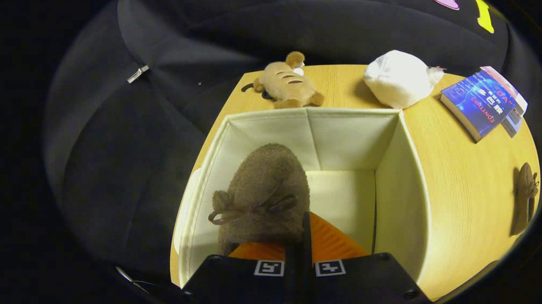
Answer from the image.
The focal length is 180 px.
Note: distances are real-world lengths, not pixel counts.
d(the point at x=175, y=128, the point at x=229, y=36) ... 47.3 cm.
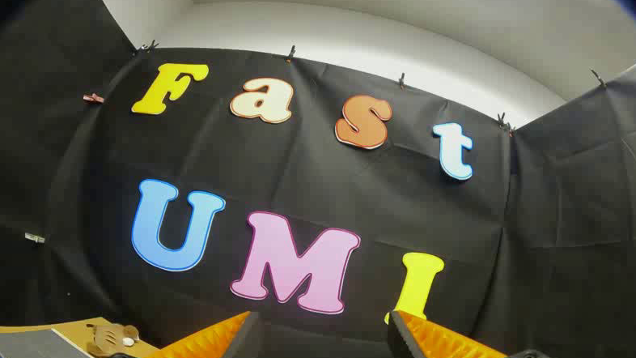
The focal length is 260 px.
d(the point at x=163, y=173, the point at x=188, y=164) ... 10.7 cm.
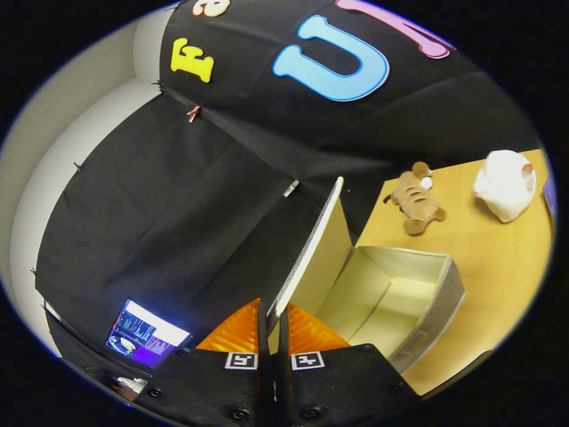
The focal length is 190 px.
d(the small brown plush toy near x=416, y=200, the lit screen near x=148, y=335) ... 116.6 cm.
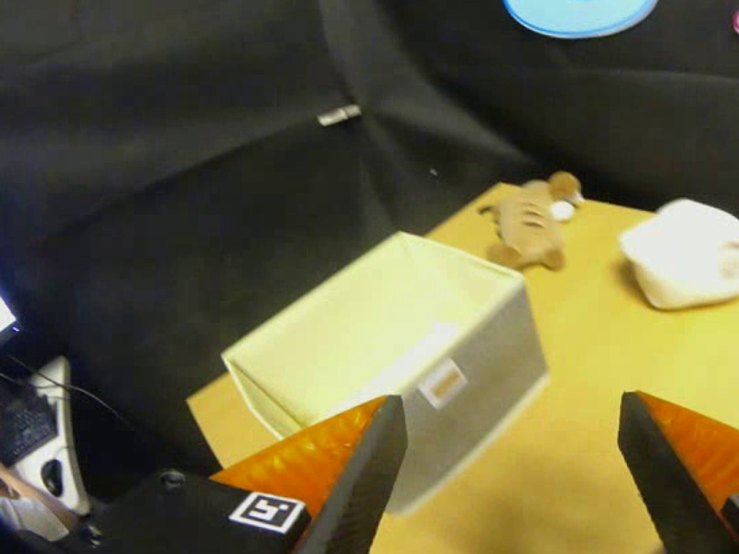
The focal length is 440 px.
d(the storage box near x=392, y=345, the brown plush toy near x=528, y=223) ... 29.3 cm.
